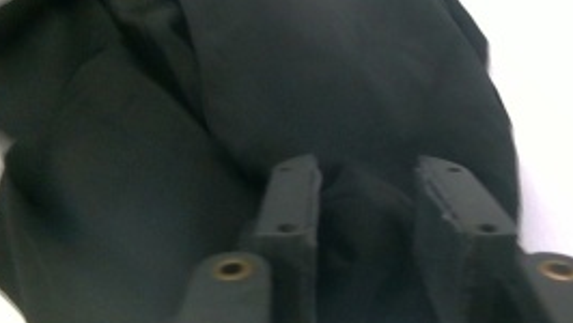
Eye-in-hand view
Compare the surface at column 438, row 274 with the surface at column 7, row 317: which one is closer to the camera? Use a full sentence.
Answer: Between the surface at column 438, row 274 and the surface at column 7, row 317, the one that comes first in depth is the surface at column 438, row 274.
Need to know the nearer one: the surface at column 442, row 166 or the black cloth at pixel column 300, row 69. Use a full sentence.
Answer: In the comparison between the surface at column 442, row 166 and the black cloth at pixel column 300, row 69, the closer to the camera is the surface at column 442, row 166.
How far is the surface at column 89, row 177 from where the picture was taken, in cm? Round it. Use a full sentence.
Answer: The camera sees the surface at column 89, row 177 at a depth of 17 centimeters.
